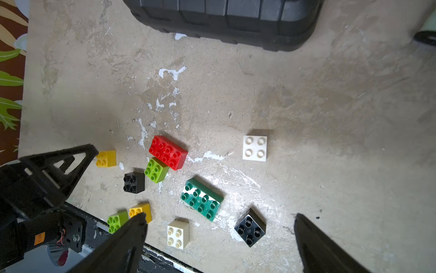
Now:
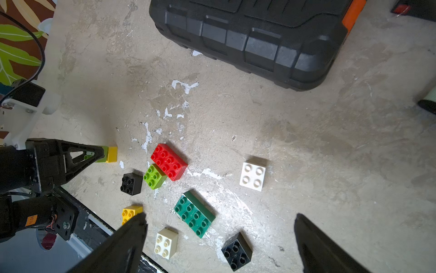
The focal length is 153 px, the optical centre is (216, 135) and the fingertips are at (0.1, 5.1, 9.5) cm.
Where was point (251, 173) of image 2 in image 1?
[253, 145]
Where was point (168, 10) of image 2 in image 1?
out of view
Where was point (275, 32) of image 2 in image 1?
out of view
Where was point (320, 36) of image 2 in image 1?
out of view
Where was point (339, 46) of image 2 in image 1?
out of view
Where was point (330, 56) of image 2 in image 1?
[316, 0]
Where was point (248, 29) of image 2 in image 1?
out of view
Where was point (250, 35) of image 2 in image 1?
out of view
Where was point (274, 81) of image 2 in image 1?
[263, 45]
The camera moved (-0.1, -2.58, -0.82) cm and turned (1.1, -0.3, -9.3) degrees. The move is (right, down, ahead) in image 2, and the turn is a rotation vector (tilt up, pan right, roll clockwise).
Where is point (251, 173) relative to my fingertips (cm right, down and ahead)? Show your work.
Same point in image 1: (253, 145)
Lens distortion: small, but non-square pixels can throw off triangulation
Depth ≈ 21.9 cm
Right of the camera ≈ 5.0 cm
Down from the camera ≈ 5.0 cm
Offset = (right, down, depth) - fingertips = (5.0, 5.0, 21.9) - (0.1, 5.1, 9.5) = (4.9, -0.1, 12.4) cm
Would closing now pinch that exact spot? no
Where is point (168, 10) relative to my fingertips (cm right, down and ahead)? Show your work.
Same point in image 1: out of view, so can't triangulate
Depth ≈ 22.1 cm
Right of the camera ≈ -7.0 cm
Down from the camera ≈ -16.8 cm
Offset = (right, down, depth) - fingertips = (-7.0, -16.8, 22.1) - (0.1, 5.1, 9.5) = (-7.1, -21.9, 12.6) cm
Would closing now pinch that exact spot? no
